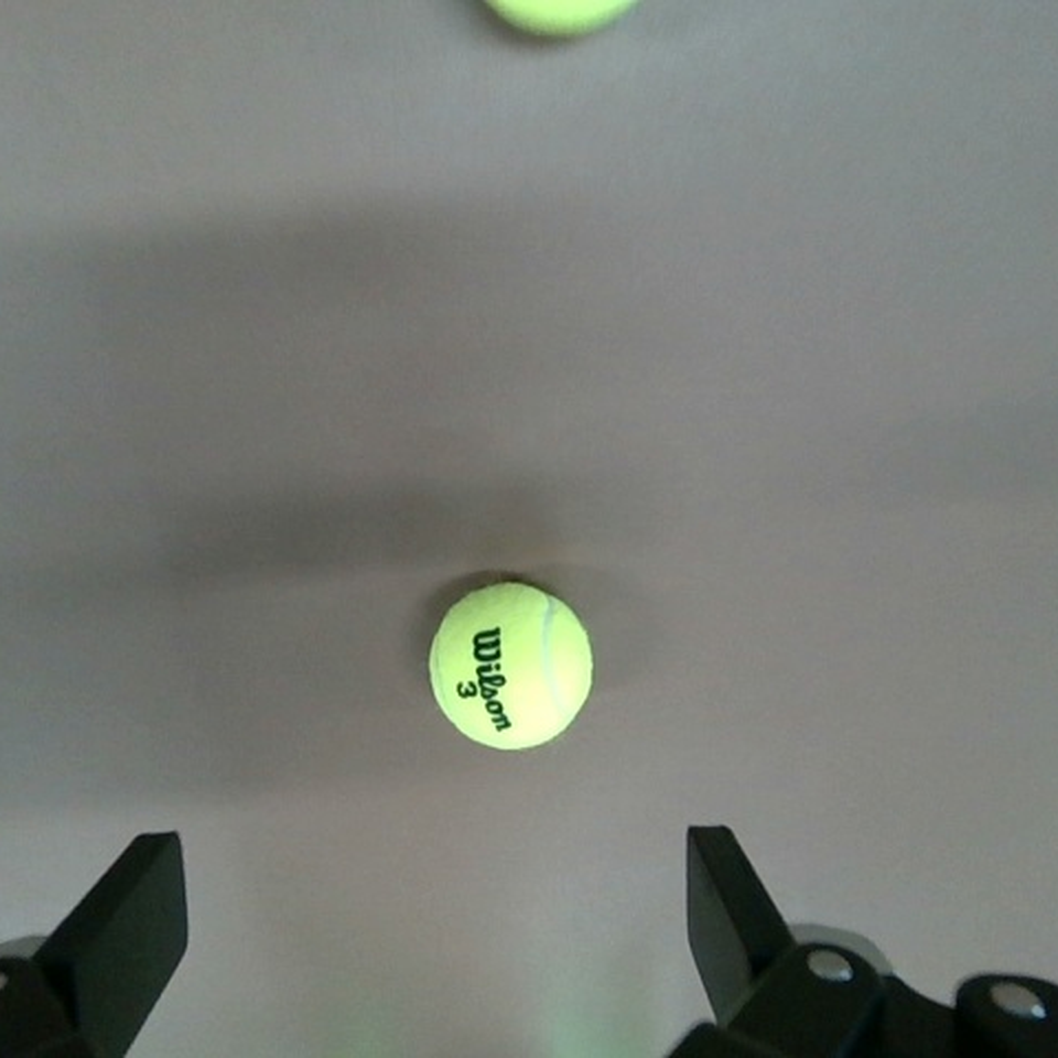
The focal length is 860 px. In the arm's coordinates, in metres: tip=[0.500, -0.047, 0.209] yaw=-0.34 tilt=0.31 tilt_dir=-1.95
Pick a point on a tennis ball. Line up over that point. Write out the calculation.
Tennis ball: at (510, 660)
Where the gripper would land: (467, 470)
Offset right in the picture ≈ 0.017 m
Offset up in the picture ≈ -0.057 m
Picture right, in the arm's axes = (cos(yaw), sin(yaw)) = (cos(-0.34), sin(-0.34)) = (0.943, -0.333)
Picture up, in the arm's axes = (-sin(yaw), cos(yaw)) = (0.333, 0.943)
Move = offset right · picture right + offset up · picture up = 0.017 · (0.943, -0.333) + (-0.057) · (0.333, 0.943) = (-0.003, -0.059) m
Target = tip + move = (0.500, -0.047) + (-0.003, -0.059) = (0.497, -0.106) m
Distance to move = √((-0.003)² + (-0.059)²) = 0.059 m
Lined up to begin with (within 0.02 m)? 0.059 ≥ 0.02, so no
